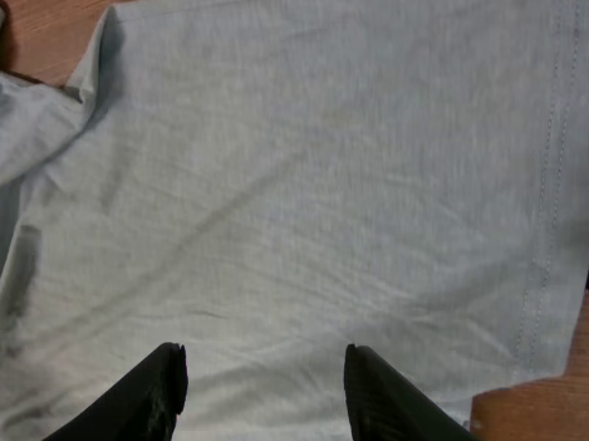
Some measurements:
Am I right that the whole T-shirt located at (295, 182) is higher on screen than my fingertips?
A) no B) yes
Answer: B
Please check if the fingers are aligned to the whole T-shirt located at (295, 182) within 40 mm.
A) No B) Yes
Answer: B
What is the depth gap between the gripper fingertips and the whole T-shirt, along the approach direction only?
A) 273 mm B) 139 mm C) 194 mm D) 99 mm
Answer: B
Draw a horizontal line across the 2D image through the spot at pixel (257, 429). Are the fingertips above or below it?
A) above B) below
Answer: A
